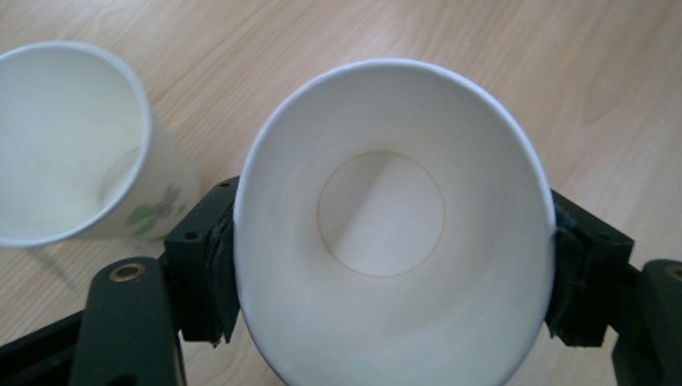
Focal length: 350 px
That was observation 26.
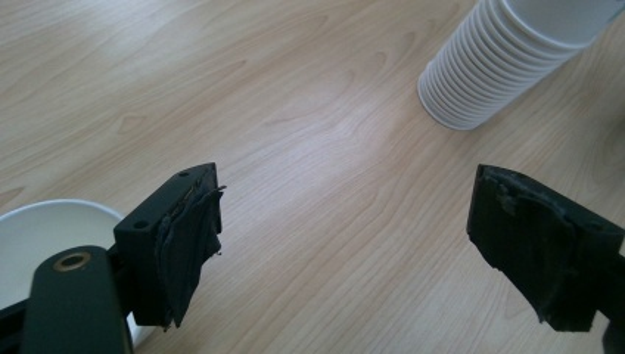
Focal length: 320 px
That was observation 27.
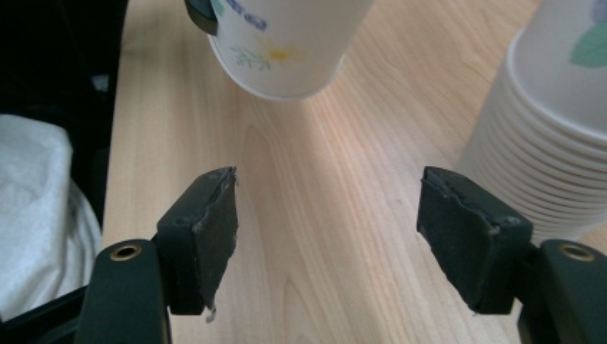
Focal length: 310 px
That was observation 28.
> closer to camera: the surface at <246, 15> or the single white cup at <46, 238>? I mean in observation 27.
single white cup at <46, 238>
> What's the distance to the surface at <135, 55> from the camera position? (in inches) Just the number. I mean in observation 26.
8.4
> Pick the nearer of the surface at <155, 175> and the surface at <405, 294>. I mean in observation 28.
surface at <405, 294>
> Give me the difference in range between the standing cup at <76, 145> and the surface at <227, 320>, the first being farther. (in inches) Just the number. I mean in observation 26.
3.5
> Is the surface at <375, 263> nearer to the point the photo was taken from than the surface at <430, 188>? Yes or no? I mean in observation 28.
No
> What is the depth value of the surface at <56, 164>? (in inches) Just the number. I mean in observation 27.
8.1
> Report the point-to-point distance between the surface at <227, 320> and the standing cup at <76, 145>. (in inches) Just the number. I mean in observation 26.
5.7
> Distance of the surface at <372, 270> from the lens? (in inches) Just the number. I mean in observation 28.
7.0
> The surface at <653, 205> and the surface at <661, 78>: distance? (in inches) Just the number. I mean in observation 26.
3.4
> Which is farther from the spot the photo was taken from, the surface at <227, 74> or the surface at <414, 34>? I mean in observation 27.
surface at <414, 34>
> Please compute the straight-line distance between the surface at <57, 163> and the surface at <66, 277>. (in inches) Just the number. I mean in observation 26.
2.5
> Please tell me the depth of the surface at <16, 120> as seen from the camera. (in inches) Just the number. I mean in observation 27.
8.3
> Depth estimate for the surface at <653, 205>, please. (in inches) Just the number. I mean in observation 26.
7.9
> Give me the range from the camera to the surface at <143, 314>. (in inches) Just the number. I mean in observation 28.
2.1
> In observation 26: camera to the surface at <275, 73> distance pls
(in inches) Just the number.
8.4
